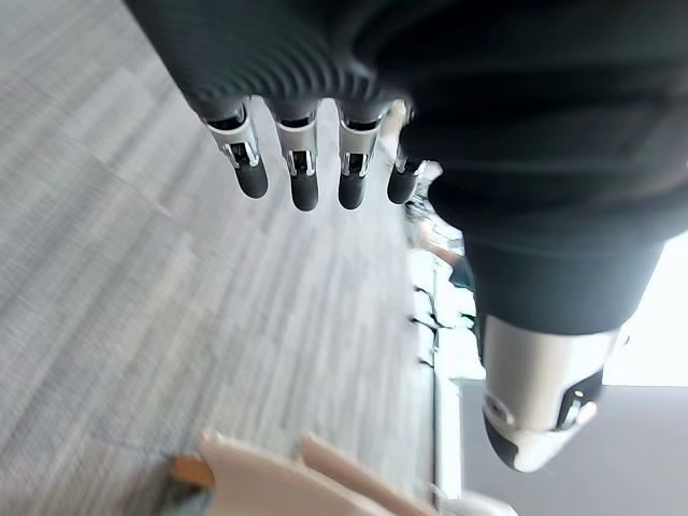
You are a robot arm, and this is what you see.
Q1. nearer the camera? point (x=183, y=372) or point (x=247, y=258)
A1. Point (x=183, y=372).

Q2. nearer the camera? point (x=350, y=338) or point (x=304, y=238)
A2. Point (x=304, y=238).

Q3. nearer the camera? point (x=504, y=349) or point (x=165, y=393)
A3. Point (x=504, y=349).

